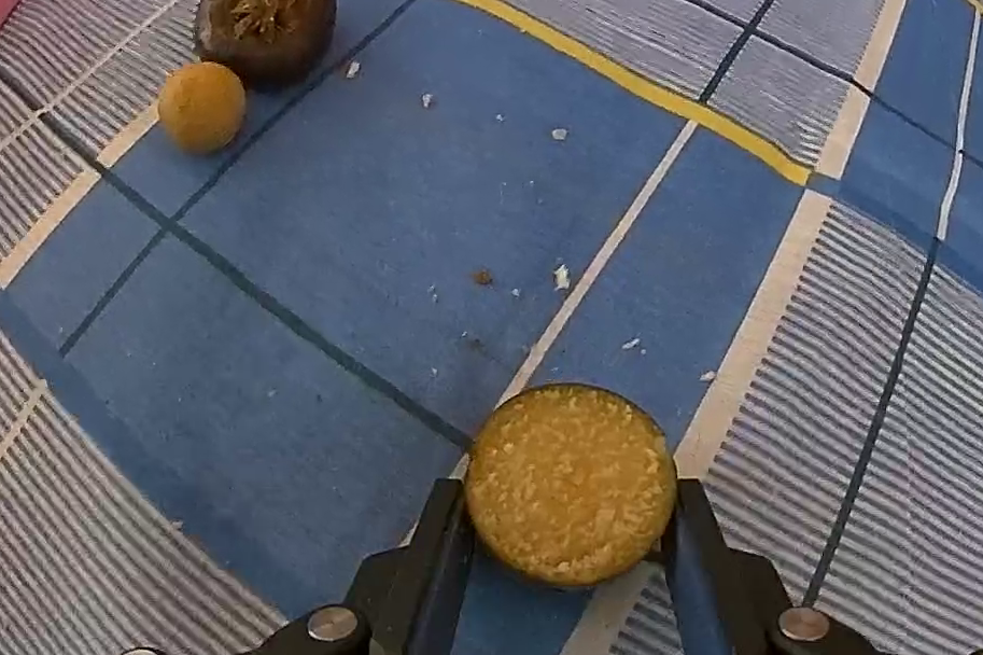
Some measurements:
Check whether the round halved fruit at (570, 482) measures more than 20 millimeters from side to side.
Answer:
yes
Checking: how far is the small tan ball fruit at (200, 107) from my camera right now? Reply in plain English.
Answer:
The z-distance from the camera to the small tan ball fruit at (200, 107) is 139 millimeters.
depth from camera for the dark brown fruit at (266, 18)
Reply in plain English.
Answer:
The estimated depth of the dark brown fruit at (266, 18) from the camera is 148 millimeters.
